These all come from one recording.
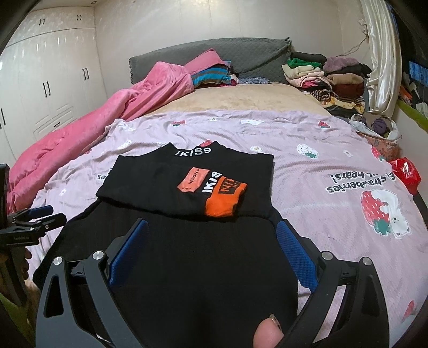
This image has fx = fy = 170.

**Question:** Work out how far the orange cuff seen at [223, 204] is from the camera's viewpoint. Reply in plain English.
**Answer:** The distance from the camera to the orange cuff seen at [223, 204] is 25.6 centimetres.

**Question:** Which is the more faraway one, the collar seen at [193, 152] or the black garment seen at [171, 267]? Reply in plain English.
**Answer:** Of the collar seen at [193, 152] and the black garment seen at [171, 267], the one sitting further away is the collar.

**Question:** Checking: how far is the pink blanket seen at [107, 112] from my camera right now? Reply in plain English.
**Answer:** The distance from the camera to the pink blanket seen at [107, 112] is 71.6 centimetres.

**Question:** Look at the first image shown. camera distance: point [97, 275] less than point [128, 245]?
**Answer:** yes

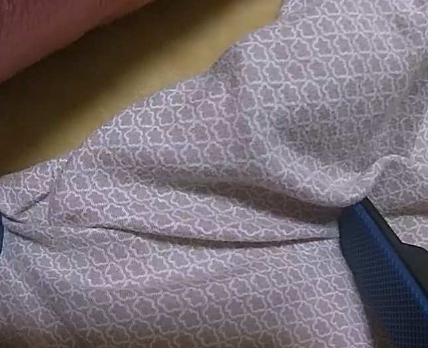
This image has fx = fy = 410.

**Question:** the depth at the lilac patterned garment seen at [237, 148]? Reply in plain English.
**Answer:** Relative to the camera, the lilac patterned garment seen at [237, 148] sits at a depth of 8.7 centimetres.

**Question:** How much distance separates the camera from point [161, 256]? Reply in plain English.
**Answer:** Measured from the camera, point [161, 256] is 9.3 centimetres away.

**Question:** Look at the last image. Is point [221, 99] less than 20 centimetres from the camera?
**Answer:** yes

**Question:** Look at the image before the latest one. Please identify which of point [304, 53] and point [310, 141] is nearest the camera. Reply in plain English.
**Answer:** From the camera's viewpoint, the closer of point [304, 53] and point [310, 141] is point [310, 141].

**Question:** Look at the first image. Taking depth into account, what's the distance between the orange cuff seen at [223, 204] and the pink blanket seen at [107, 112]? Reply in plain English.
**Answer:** From the orange cuff seen at [223, 204] to the pink blanket seen at [107, 112] it is 85.1 centimetres.

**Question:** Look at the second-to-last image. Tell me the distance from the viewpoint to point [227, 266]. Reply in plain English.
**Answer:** From where the picture was taken, point [227, 266] is about 18.4 centimetres away.

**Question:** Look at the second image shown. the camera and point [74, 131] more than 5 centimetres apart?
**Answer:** yes

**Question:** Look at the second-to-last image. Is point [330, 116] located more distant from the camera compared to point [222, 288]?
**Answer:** yes

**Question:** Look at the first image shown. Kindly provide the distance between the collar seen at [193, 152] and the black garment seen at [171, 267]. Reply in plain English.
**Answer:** distance from the collar seen at [193, 152] to the black garment seen at [171, 267] is roughly 28.8 centimetres

